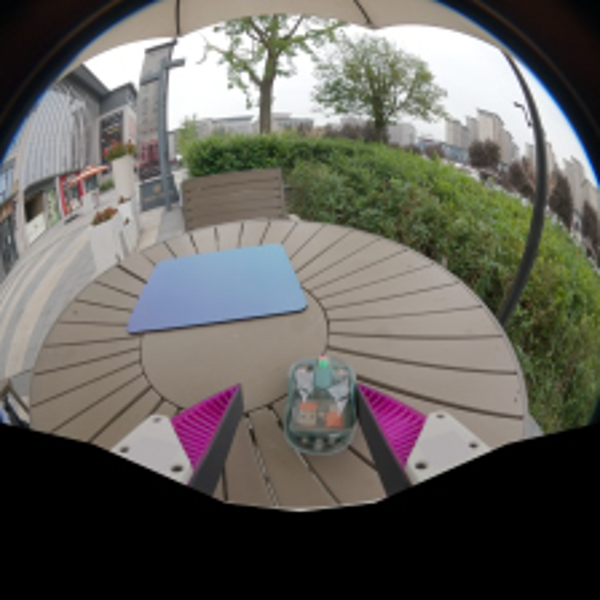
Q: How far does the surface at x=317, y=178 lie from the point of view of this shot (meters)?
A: Its depth is about 2.361 meters.
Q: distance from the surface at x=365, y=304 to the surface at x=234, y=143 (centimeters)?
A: It comes to 342.0 centimeters.
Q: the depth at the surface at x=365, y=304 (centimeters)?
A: Roughly 31.7 centimeters from the viewpoint.
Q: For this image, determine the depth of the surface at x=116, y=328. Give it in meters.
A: 0.265 meters from the camera.
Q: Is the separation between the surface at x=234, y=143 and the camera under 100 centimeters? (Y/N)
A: N
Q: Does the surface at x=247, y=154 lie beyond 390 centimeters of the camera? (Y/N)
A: N
